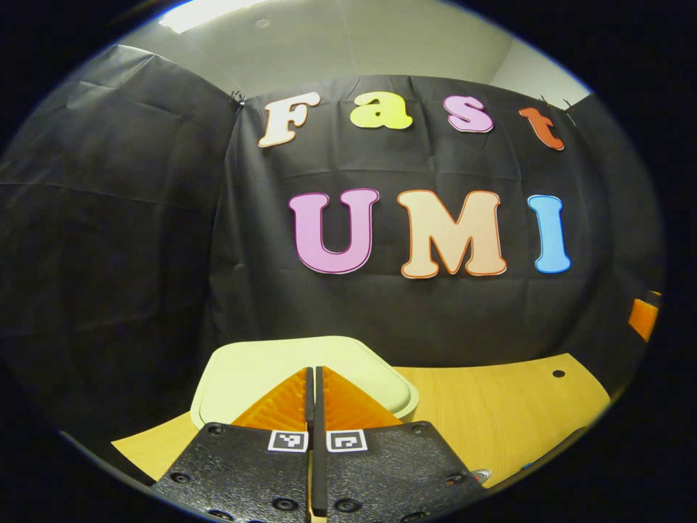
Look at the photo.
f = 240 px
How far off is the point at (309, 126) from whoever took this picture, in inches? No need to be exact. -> That's 28 inches.
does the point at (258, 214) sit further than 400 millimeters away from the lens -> yep
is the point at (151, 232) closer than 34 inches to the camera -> yep
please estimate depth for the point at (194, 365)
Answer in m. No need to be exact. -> About 0.63 meters.
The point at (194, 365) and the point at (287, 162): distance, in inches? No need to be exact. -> Estimated: 36 inches.
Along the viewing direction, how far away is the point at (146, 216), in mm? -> The camera is 444 millimeters from the point at (146, 216).
